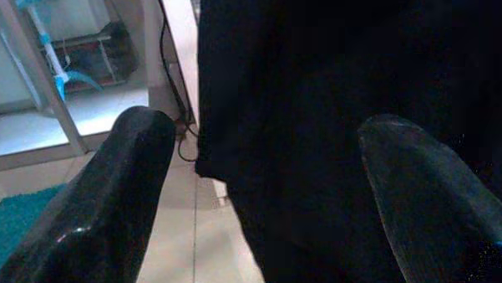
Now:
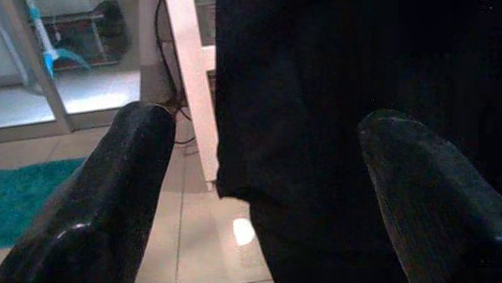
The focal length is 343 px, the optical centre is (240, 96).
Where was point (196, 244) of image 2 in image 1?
[211, 260]
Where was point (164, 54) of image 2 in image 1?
[171, 73]
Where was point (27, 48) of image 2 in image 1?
[38, 75]
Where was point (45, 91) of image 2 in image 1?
[57, 114]
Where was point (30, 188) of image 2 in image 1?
hidden
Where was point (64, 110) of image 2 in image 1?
[77, 132]
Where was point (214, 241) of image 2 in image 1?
[228, 257]
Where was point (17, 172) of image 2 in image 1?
[33, 195]
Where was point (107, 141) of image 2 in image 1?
on the gripper
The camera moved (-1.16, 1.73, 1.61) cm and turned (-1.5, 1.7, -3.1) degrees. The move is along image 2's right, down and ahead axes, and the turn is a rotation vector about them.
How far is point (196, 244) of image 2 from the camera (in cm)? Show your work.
Match in image 1: (211, 260)
Lens distortion: small
Without the rotation = (211, 260) rotated by (1.5, -1.7, 3.1) degrees = (193, 248)
Parallax in y = 248 − 244 = 4 px, too small to triangulate
Depth by eye ≈ 86.2 cm
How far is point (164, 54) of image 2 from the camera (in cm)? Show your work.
Match in image 1: (171, 73)
Lens distortion: small
Without the rotation = (171, 73) rotated by (1.5, -1.7, 3.1) degrees = (162, 60)
Parallax in y = 60 − 54 = 6 px, too small to triangulate
Depth by eye ≈ 85.3 cm
